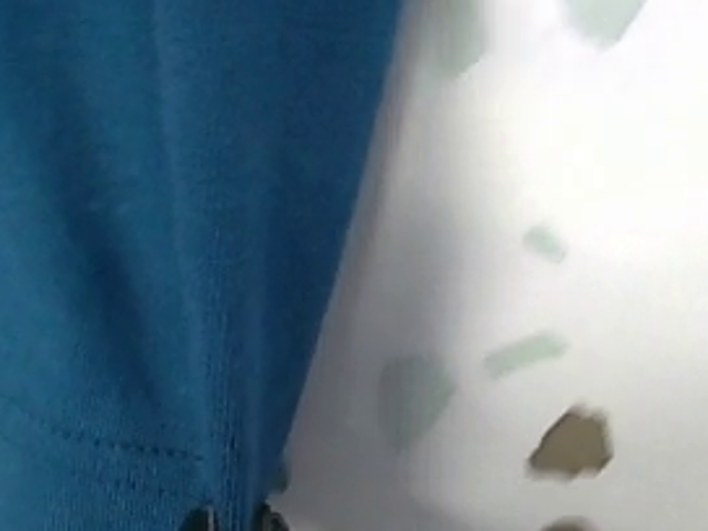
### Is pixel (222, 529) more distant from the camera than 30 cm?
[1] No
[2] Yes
[1]

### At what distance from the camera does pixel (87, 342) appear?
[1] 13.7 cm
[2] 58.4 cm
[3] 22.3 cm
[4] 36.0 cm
[1]

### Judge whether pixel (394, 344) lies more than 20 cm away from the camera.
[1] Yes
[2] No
[2]

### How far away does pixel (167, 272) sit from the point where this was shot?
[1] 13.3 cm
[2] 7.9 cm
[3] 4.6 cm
[1]

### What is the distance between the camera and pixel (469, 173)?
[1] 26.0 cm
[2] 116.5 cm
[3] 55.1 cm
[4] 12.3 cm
[4]

